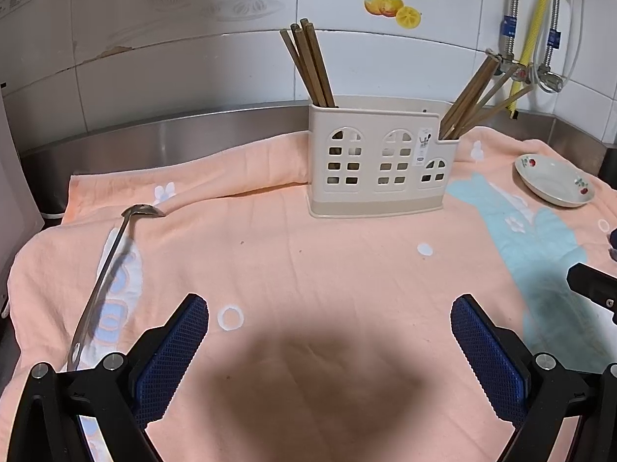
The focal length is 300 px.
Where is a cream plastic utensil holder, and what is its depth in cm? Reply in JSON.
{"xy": [379, 158], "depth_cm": 34.6}
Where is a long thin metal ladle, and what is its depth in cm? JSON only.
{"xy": [138, 210], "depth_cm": 31.6}
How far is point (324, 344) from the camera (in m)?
0.238
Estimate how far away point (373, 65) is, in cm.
42.6
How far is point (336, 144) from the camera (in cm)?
33.0
